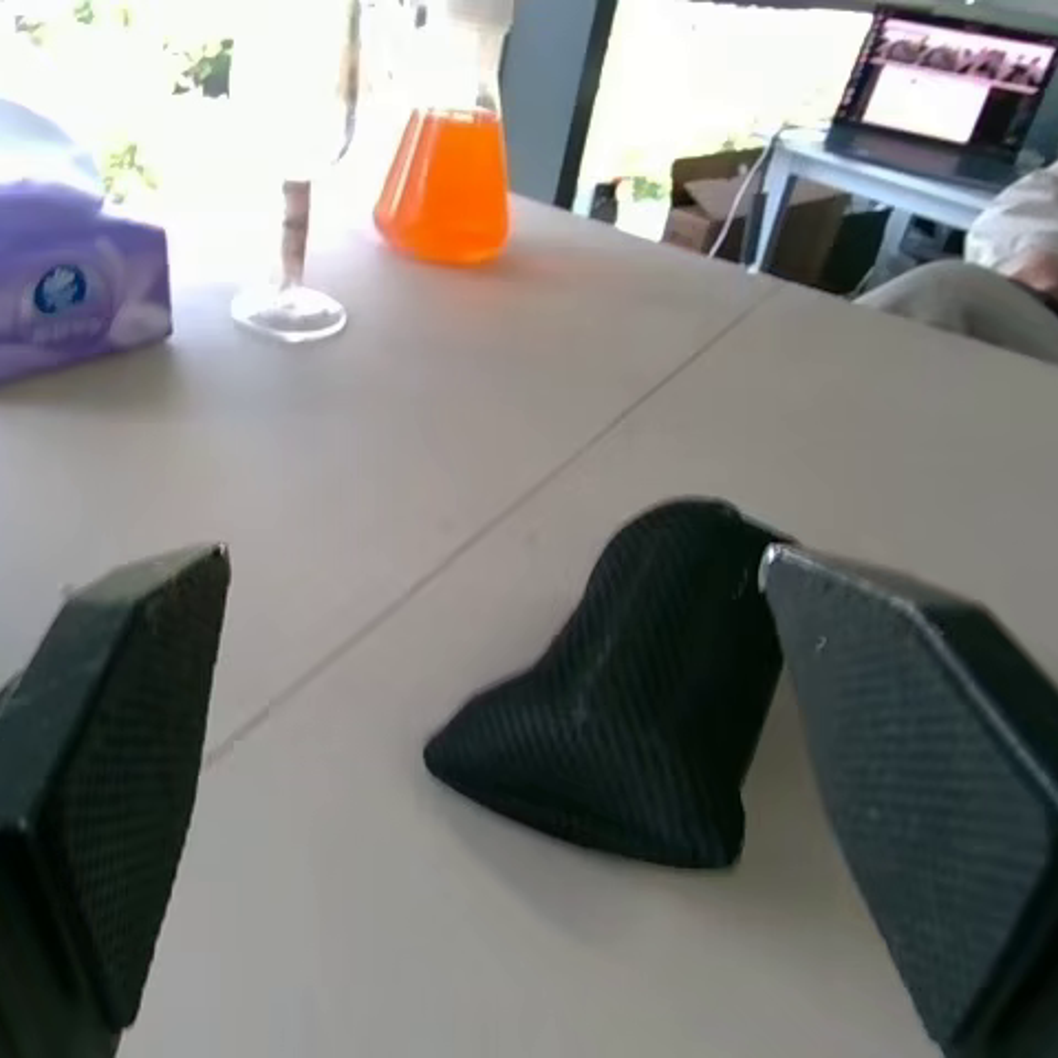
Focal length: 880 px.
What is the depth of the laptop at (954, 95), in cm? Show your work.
True span ≈ 27.3 cm
Endpoints: (854, 72), (1036, 115)
Span in pixels = √((1036 - 854)² + (115 - 72)²) = 187 px
Distance = focal length · true span / span in pixels = 880 · 27.3 / 187 = 128.5 cm
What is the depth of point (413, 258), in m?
0.612
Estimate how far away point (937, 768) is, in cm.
6.9
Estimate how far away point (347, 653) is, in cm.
28.5
